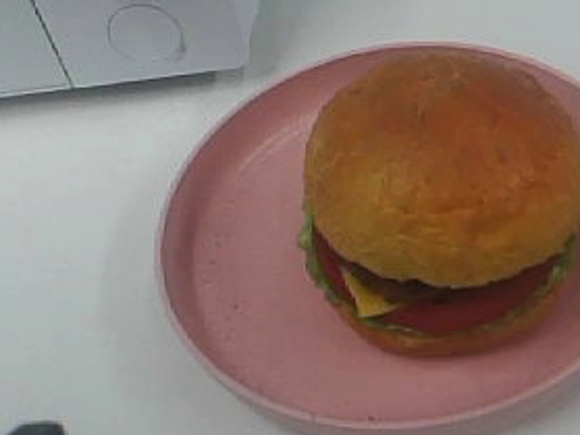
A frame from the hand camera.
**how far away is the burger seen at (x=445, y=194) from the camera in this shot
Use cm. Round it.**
34 cm

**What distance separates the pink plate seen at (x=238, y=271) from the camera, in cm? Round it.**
44 cm

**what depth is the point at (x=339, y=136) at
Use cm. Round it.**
36 cm

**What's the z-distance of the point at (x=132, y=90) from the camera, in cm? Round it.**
55 cm

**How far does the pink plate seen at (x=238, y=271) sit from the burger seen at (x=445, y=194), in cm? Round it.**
13 cm

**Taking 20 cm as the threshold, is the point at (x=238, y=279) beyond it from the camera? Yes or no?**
Yes

